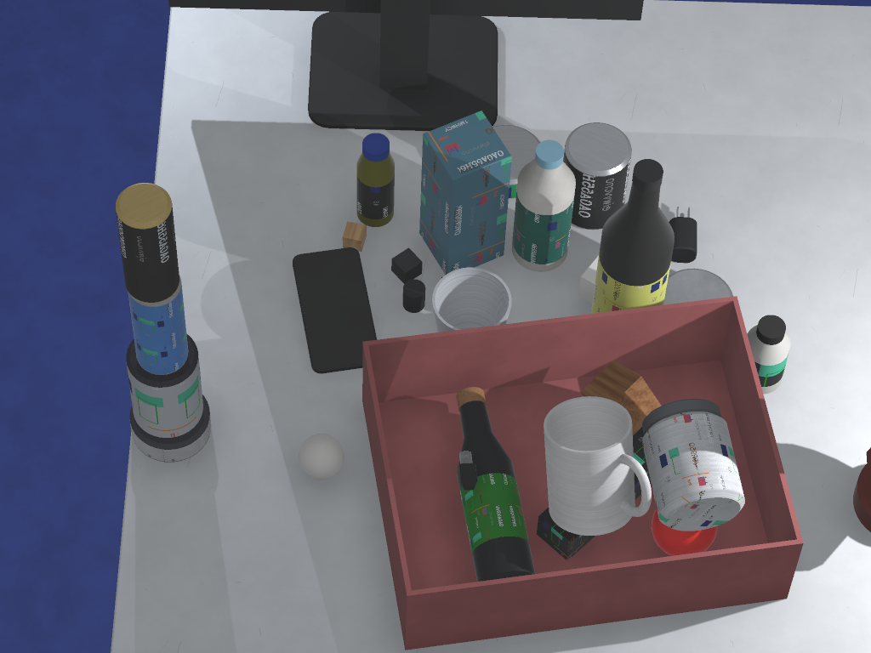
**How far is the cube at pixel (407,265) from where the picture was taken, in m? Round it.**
2.9 meters

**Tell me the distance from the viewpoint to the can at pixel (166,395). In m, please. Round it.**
2.7 meters

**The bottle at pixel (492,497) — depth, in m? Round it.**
2.7 meters

